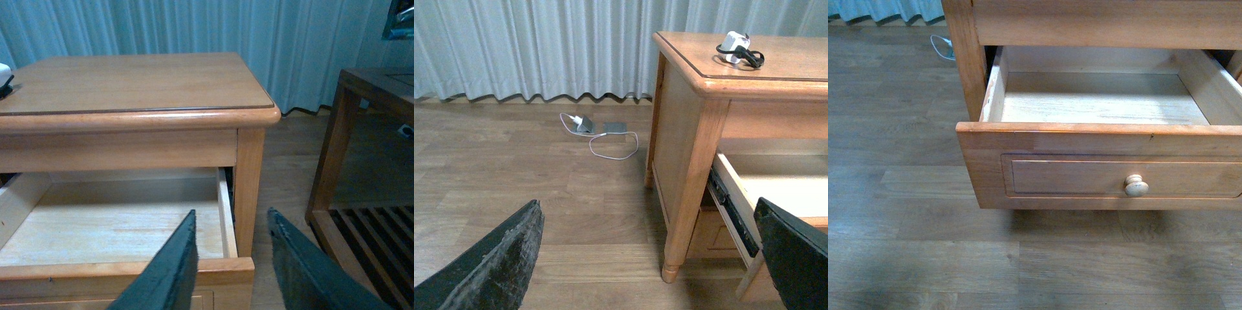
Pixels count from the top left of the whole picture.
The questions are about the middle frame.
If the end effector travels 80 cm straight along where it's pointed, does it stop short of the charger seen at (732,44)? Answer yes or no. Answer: No
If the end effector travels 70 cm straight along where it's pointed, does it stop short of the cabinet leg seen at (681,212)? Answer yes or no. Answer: No
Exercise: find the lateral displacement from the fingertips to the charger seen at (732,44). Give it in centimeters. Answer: 15.5 cm to the right
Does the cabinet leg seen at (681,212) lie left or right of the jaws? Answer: Right
